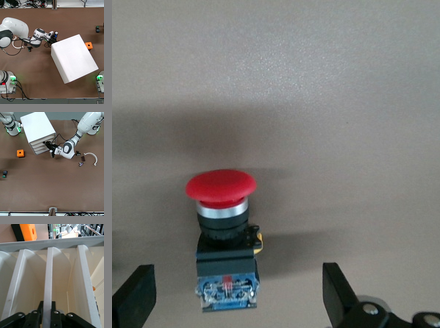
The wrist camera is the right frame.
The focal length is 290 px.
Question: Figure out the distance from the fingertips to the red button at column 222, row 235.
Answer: 2.4 centimetres.

